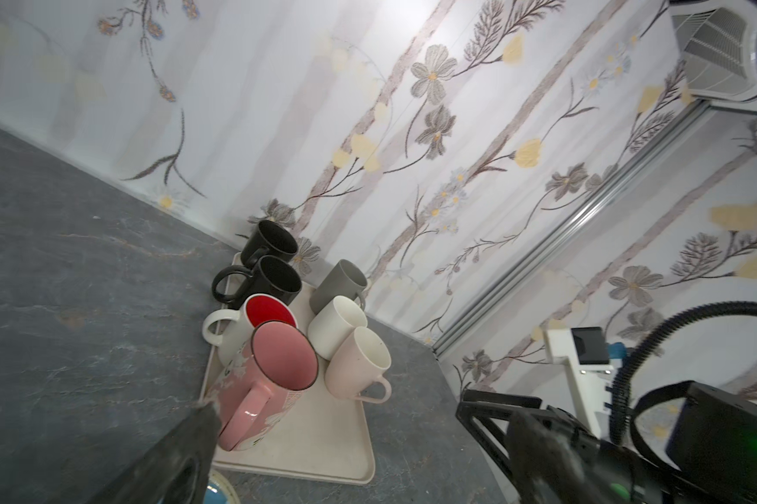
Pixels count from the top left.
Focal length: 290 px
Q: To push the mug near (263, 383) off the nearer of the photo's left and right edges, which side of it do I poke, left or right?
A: right
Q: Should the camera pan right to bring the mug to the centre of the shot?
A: no
